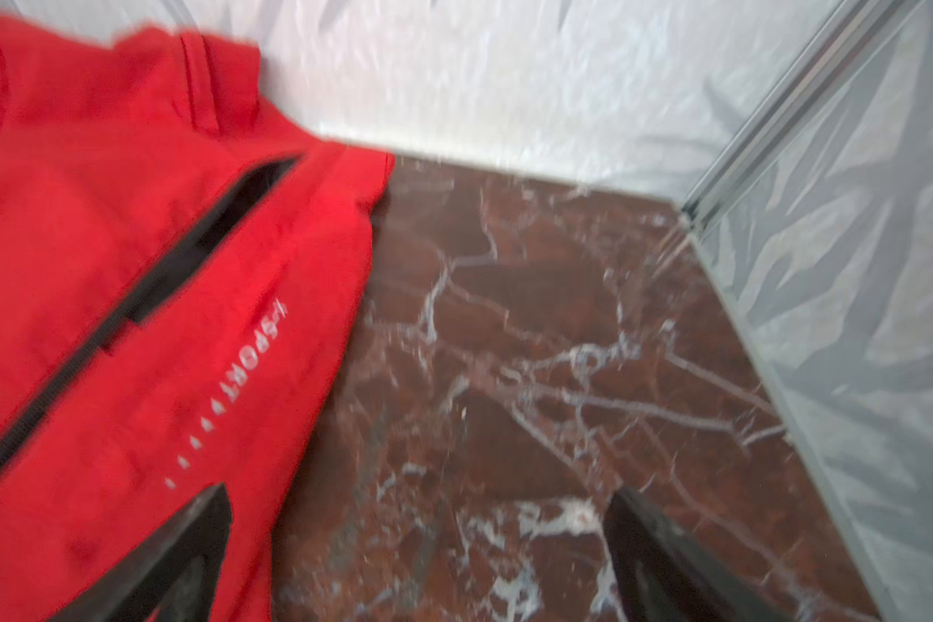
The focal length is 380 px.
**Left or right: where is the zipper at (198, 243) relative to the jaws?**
left

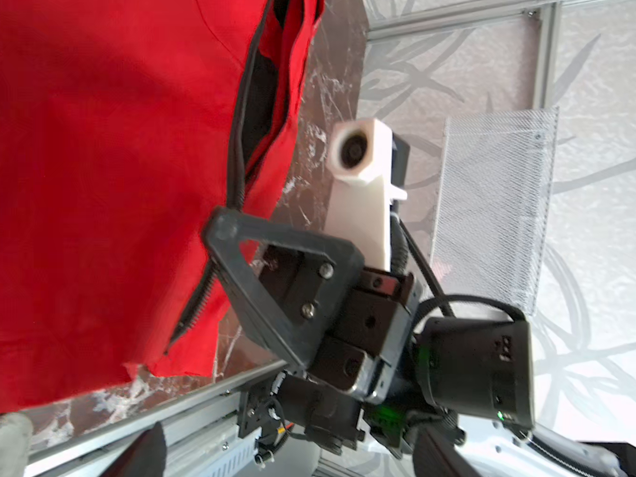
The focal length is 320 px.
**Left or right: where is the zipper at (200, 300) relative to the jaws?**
left

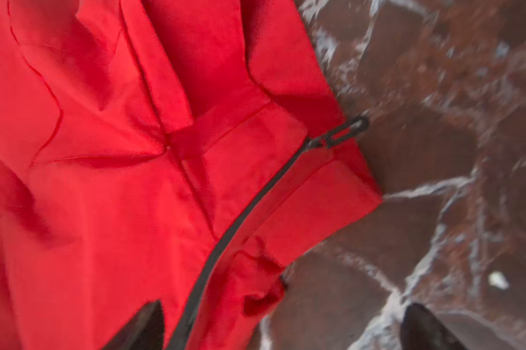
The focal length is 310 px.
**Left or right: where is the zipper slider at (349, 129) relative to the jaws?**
right

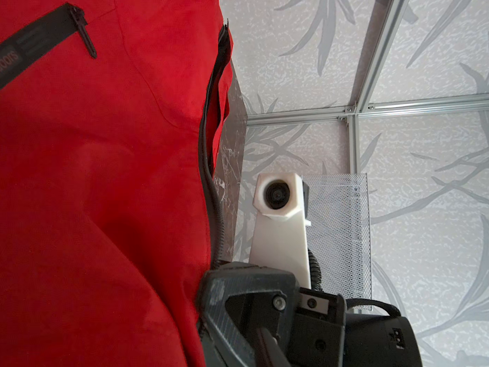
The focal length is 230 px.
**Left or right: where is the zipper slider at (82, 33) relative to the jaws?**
left

